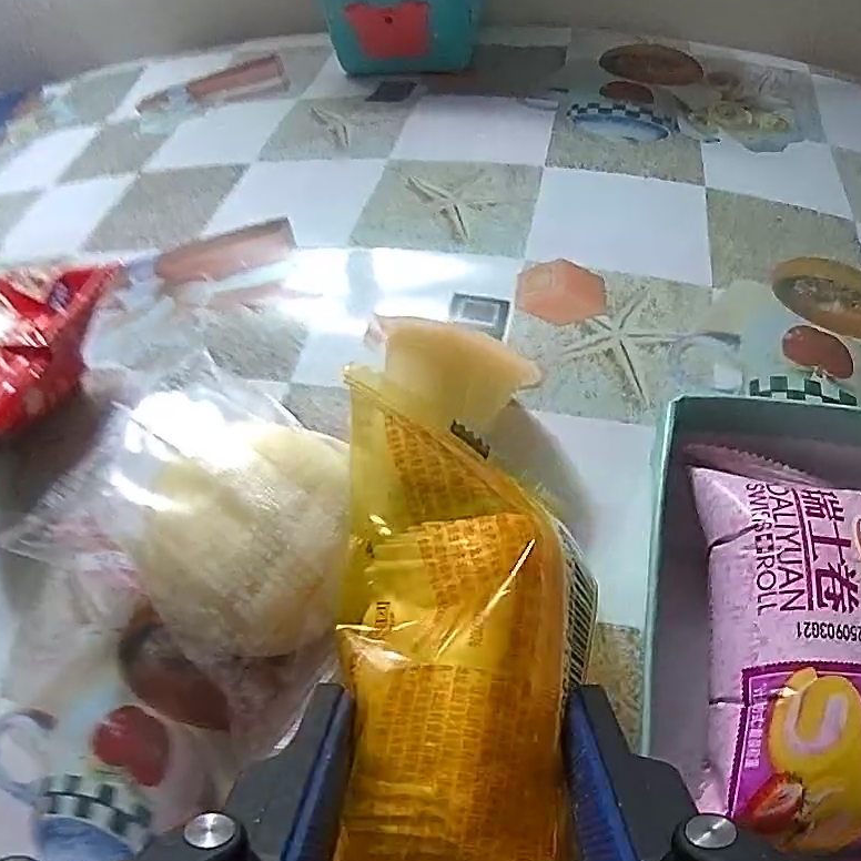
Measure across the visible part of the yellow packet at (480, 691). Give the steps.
True span ≈ 3.7 cm
Edges: (342, 678), (563, 699)
Span in pixels = √((563 - 342)² + (699 - 678)²) = 222 px
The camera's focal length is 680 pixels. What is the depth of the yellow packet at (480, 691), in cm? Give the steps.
Distance from the camera = focal length × true span / span in pixels = 680 × 3.7 / 222 = 11.3 cm
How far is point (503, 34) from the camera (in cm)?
31.4
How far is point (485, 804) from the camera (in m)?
0.098
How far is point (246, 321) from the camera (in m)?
0.228
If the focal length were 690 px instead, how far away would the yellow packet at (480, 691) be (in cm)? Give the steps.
Distance from the camera = focal length × true span / span in pixels = 690 × 3.7 / 222 = 11.5 cm
